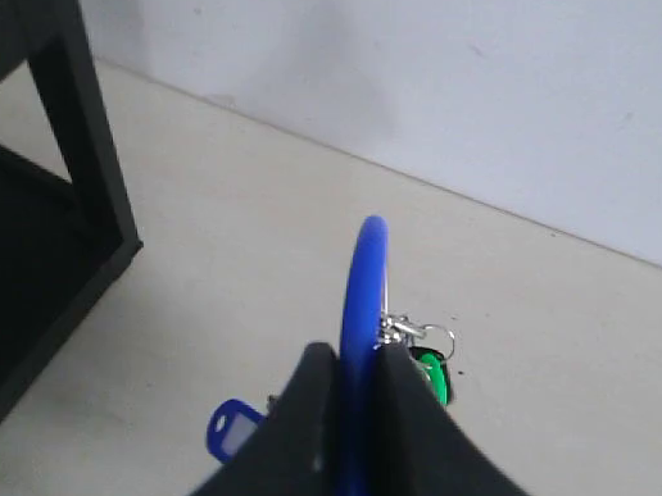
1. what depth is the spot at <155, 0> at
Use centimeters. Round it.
34 cm.
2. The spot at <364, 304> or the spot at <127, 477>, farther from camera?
The spot at <127, 477>.
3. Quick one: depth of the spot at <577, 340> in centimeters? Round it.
34 cm.
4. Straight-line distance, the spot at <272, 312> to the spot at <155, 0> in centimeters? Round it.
18 cm.
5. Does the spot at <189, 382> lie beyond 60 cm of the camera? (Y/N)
N.
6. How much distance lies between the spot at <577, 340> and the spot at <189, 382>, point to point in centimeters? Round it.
20 cm.
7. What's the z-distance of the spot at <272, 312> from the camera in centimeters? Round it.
33 cm.
